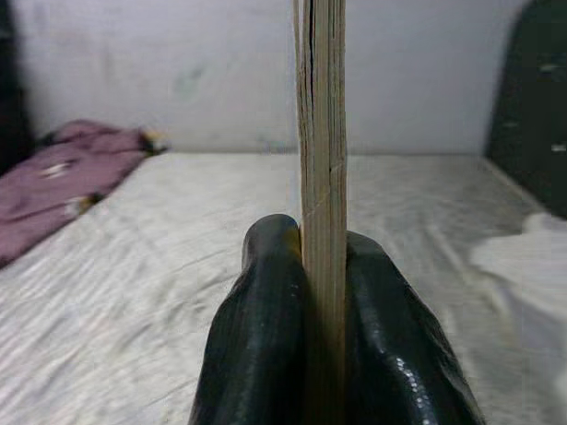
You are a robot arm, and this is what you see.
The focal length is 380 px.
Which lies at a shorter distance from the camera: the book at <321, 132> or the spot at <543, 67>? the book at <321, 132>
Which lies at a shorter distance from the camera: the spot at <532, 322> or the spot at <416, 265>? the spot at <532, 322>
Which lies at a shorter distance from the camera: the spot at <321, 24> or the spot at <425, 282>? the spot at <321, 24>
